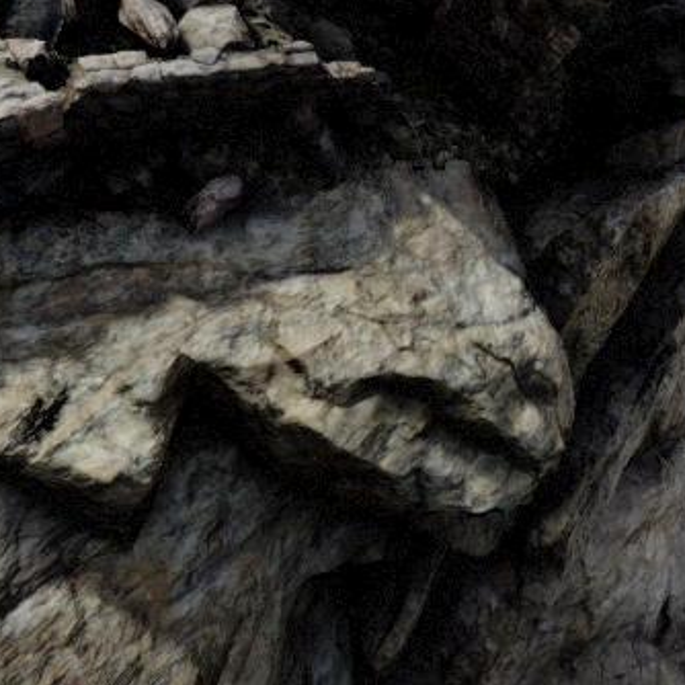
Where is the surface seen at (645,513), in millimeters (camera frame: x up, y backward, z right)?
(-2330, -9594, 4286)

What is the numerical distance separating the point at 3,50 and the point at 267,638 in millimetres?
4601

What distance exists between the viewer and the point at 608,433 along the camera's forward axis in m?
7.41

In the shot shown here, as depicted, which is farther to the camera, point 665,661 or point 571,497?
point 665,661

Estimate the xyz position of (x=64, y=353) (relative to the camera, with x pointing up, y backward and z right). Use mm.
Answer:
(-32, -4449, -1793)

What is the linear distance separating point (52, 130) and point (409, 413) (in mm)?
3320

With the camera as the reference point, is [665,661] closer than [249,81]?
No

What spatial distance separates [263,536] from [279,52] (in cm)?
374

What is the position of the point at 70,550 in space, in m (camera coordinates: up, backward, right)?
(-1.24, -4.50, -1.68)

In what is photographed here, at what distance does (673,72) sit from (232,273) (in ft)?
19.0

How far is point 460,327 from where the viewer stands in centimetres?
561

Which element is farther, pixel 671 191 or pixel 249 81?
pixel 671 191

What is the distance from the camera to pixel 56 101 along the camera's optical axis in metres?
4.12

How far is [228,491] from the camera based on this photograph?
17.3 feet

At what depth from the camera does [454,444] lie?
567 cm

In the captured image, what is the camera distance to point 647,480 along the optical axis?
9.55 metres

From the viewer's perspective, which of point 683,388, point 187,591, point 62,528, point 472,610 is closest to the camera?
point 62,528

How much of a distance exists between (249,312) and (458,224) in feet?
7.47

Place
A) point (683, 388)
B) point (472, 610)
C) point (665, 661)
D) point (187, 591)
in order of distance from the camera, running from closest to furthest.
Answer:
point (187, 591)
point (472, 610)
point (683, 388)
point (665, 661)

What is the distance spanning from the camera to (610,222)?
6263mm

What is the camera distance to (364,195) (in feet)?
19.0

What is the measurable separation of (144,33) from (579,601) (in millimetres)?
8451

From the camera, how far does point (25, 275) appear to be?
459 centimetres
